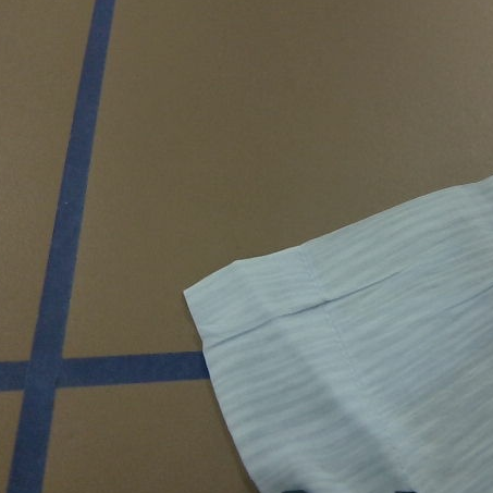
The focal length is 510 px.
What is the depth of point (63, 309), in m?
0.178
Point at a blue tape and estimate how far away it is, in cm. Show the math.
Pixel: (158, 366)
Edge pixels: (60, 373), (205, 364)
Apparent size = sqrt((205 - 60)^2 + (373 - 364)^2) = 145 px
Actual size ≈ 4.7 cm
Depth = focal length * actual size / apparent size = 510 * 4.7 / 145 = 16.5 cm
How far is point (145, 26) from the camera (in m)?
0.257
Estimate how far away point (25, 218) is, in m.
0.194
